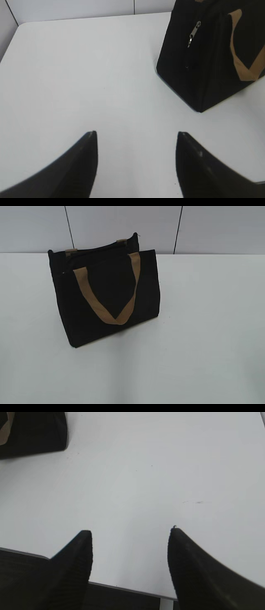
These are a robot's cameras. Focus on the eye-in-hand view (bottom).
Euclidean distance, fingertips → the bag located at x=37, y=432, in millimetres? 386 mm
